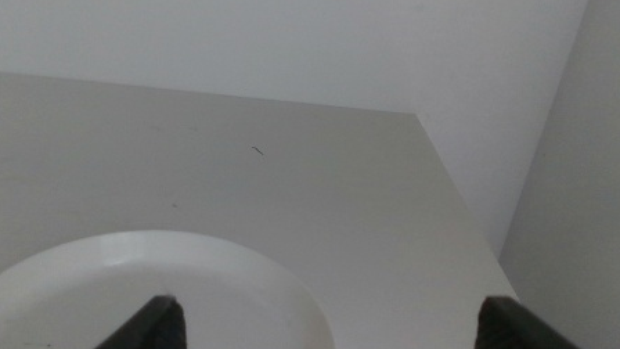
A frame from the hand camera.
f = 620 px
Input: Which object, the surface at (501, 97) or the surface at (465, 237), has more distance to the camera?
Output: the surface at (501, 97)
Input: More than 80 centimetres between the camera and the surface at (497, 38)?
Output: no
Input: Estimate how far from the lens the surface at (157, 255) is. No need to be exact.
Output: 38 centimetres
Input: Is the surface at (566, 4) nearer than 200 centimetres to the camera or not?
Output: yes
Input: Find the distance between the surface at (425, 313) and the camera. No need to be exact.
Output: 38 centimetres
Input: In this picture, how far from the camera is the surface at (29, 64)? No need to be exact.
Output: 60 centimetres
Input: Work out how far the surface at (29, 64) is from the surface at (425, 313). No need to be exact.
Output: 44 centimetres
